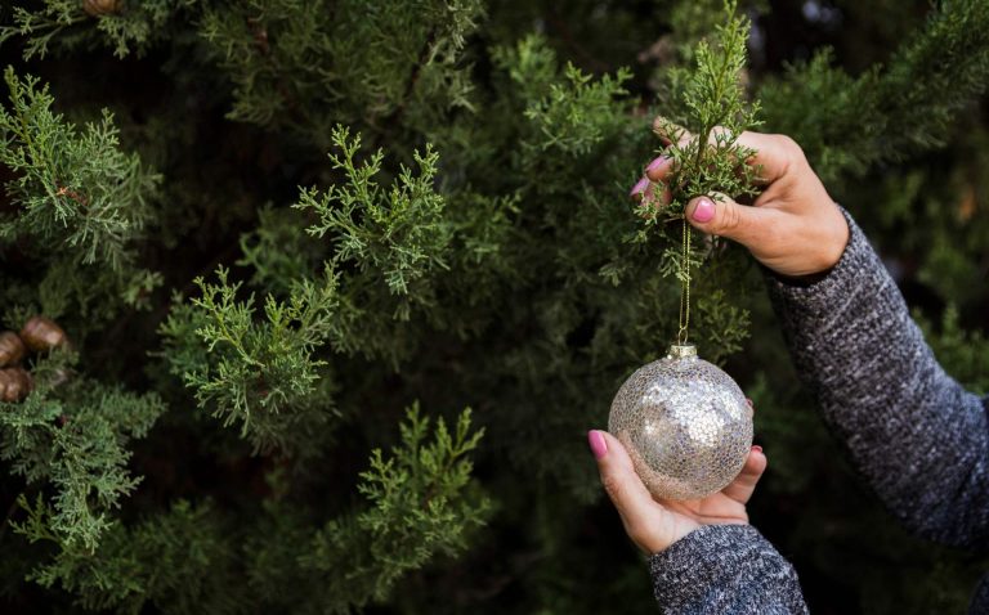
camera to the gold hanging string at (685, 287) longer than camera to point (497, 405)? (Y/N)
N.
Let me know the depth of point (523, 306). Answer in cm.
88.9 centimetres or so.
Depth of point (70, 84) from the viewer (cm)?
The depth is 85.5 centimetres.
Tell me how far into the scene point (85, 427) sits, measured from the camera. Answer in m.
Approximately 0.744 metres.
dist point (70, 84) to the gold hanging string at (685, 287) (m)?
Roughly 0.424 metres.
